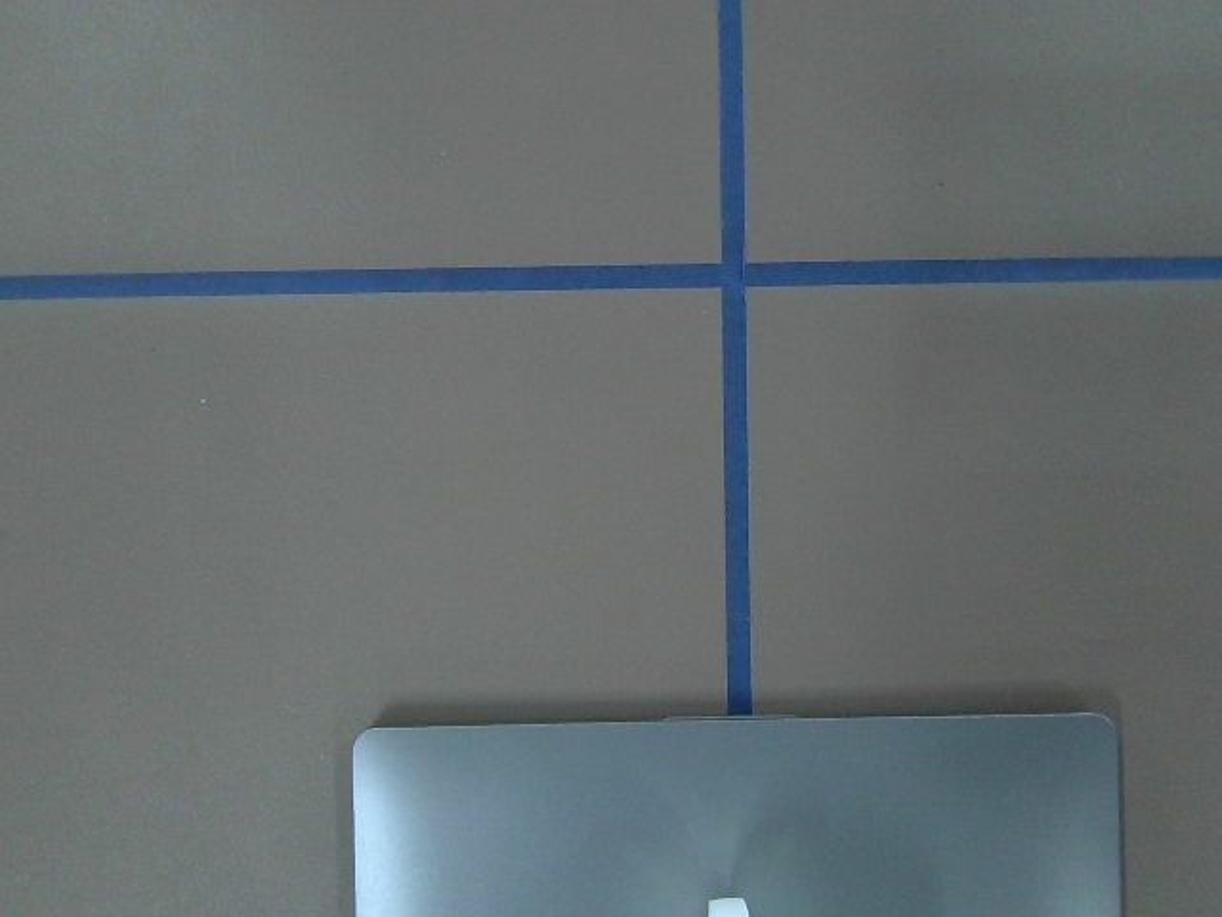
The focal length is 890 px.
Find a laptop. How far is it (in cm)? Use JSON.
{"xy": [736, 812], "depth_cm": 35.3}
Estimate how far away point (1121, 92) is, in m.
0.364
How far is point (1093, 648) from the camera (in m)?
0.363
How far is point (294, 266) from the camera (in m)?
0.371
